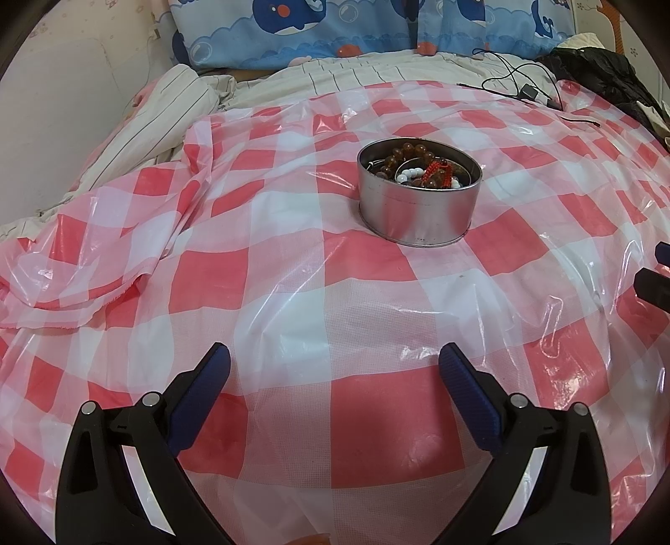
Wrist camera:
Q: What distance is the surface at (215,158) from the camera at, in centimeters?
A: The camera is 35.1 centimeters from the surface at (215,158).
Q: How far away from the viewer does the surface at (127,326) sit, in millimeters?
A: Roughly 159 millimeters.
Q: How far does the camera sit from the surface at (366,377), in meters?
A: The depth is 0.119 meters.
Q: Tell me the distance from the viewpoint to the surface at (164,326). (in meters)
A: I'd say 0.146 meters.
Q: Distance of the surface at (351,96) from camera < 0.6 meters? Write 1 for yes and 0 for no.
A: 1
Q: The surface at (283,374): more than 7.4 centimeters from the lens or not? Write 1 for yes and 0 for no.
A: 1
